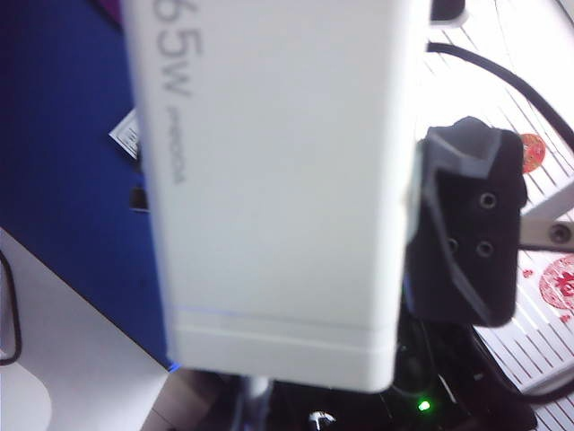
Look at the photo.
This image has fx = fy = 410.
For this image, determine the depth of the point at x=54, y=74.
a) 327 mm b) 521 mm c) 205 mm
b)
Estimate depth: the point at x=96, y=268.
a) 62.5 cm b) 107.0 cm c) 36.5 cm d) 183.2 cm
a)
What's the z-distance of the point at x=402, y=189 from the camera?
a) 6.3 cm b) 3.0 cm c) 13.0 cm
a)
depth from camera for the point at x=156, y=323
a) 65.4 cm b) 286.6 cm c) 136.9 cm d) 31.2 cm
a)
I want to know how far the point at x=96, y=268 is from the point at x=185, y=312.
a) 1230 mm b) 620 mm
b)
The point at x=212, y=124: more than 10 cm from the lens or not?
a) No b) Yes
a)
